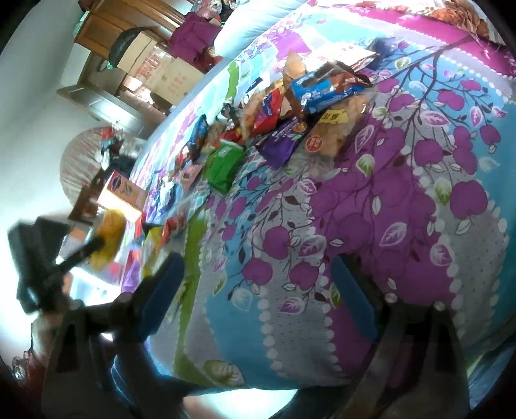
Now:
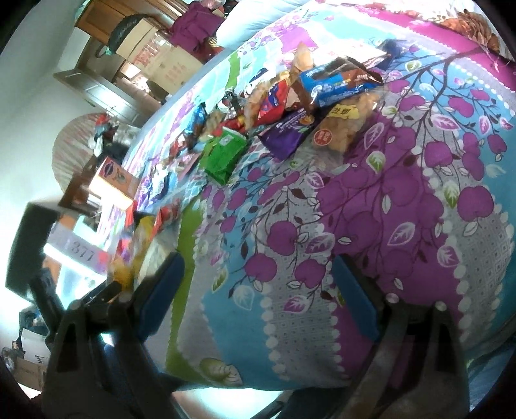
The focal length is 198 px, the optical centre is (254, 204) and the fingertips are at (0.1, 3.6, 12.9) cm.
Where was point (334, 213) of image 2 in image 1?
[325, 216]
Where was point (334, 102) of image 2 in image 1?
[324, 108]
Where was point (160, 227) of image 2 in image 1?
[167, 237]
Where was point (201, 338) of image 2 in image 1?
[204, 340]
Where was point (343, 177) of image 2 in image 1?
[334, 182]
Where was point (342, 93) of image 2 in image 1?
[331, 99]
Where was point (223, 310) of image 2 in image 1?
[223, 312]
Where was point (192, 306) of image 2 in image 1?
[197, 310]
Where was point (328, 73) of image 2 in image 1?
[316, 80]
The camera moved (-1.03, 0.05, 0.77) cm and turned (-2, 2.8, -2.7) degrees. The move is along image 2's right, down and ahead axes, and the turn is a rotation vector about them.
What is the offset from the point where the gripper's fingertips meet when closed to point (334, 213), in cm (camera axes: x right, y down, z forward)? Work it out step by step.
Match in image 1: (325, 216)
Lens distortion: too large to triangulate
Estimated depth ≈ 11.6 cm
Right of the camera ≈ 5.0 cm
Down from the camera ≈ 0.5 cm
From the fingertips = (right, down, depth) − fingertips = (5.0, 0.5, 11.6) − (0.1, 3.6, 12.9) = (4.9, -3.1, -1.3) cm
Between the fingers? no
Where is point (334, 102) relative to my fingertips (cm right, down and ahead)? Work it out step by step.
Match in image 1: (324, 108)
Lens distortion: too large to triangulate
Estimated depth ≈ 14.5 cm
Right of the camera ≈ 6.9 cm
Down from the camera ≈ -8.8 cm
From the fingertips = (right, down, depth) − fingertips = (6.9, -8.8, 14.5) − (0.1, 3.6, 12.9) = (6.8, -12.4, 1.6) cm
Between the fingers? no
